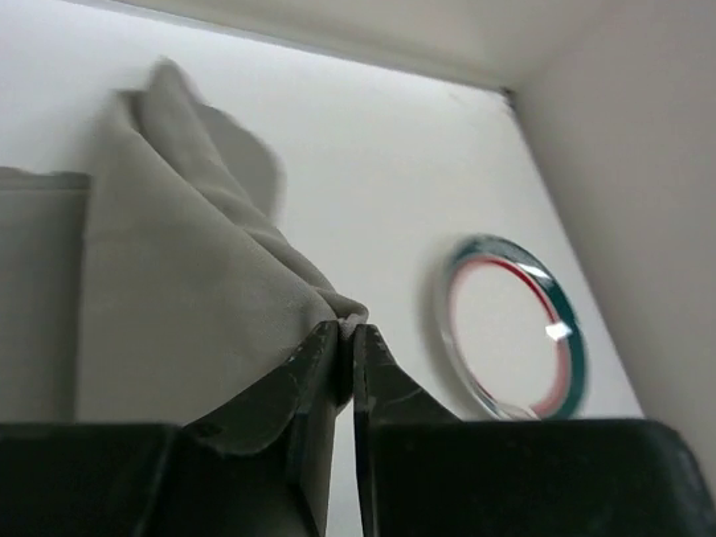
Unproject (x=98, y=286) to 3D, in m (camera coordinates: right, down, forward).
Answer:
(-0.144, 0.010, 0.290)

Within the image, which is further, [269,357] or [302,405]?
[269,357]

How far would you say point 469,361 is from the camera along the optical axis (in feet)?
1.511

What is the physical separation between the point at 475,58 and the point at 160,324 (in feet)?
1.651

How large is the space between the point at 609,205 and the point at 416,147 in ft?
0.942

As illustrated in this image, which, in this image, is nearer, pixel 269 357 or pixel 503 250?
pixel 269 357

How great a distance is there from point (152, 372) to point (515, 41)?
21.56 inches

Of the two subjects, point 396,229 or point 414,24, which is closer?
point 396,229

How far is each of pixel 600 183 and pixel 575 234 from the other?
0.248ft

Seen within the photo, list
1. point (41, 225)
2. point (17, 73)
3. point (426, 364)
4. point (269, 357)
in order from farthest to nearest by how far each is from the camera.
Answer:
point (426, 364) → point (17, 73) → point (41, 225) → point (269, 357)

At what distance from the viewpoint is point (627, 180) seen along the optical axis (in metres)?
0.634

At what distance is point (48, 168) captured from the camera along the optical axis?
328 millimetres

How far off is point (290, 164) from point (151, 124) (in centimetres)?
12.1

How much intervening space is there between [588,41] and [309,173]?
43.0 centimetres

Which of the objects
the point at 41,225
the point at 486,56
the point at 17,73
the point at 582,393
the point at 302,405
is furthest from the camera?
the point at 486,56

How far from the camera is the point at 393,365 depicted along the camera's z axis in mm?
107

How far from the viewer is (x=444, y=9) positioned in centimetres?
52.6

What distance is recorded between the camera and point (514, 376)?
0.484m

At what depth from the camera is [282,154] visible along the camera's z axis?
44.1 cm

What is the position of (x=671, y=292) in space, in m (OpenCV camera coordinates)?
(0.372, 0.029, 0.597)

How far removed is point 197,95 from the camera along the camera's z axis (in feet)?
1.374

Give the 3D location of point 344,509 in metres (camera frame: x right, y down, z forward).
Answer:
(-0.009, 0.162, 0.343)

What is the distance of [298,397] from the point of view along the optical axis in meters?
0.091
